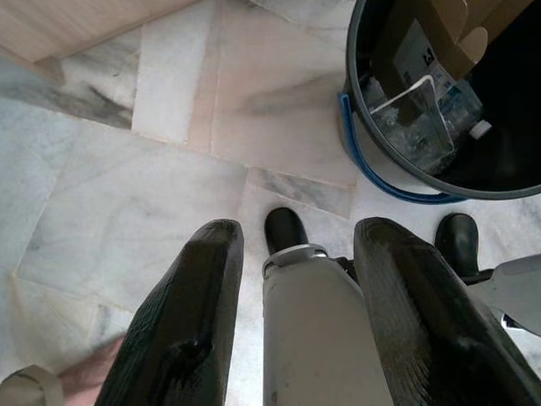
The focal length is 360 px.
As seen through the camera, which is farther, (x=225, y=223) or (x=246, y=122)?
(x=246, y=122)

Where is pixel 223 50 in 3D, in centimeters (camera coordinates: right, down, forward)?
(-9.0, -29.0, 67.5)

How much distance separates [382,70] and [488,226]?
34.3 centimetres

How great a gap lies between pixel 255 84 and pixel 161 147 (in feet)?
0.699

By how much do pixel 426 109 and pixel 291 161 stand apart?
0.245 meters

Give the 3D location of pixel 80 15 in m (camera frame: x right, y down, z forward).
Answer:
(-0.295, -0.291, 0.552)

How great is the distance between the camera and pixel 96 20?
22.74 inches

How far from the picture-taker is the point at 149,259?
0.666 metres

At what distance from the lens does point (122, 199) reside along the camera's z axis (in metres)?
0.673

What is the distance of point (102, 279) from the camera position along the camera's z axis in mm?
669

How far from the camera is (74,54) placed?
0.687 metres

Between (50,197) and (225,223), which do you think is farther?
(50,197)

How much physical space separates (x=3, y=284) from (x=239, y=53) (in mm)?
629

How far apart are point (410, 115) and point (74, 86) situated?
0.619 metres

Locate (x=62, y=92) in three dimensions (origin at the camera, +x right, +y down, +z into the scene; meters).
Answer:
(-0.404, -0.215, 0.689)

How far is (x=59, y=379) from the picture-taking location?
636 mm

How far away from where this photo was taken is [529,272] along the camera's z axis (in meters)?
0.365

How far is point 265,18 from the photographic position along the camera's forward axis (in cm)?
67.4

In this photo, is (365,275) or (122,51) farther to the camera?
(122,51)

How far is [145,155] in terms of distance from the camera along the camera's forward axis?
0.675 m

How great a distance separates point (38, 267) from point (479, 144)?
80.6 cm
